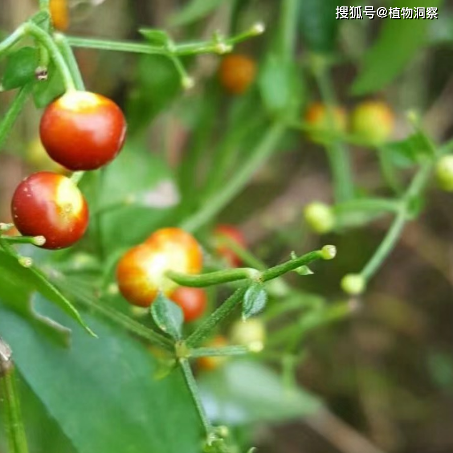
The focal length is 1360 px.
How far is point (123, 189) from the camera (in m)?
0.131
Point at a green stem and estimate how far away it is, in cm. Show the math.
Location: (163, 50)
Endpoints: (73, 46), (262, 31)
Span in the image = sqrt((262 - 73)^2 + (46 - 31)^2) = 190 px
Actual span ≈ 1.3 cm
Depth = focal length * actual span / span in the image = 1360 * 1.3 / 190 = 9.3 cm
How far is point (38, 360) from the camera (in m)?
0.102
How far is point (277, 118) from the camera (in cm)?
13.4
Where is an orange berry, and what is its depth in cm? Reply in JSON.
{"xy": [156, 264], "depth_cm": 10.3}
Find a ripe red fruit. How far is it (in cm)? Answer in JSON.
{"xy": [83, 130], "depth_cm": 8.7}
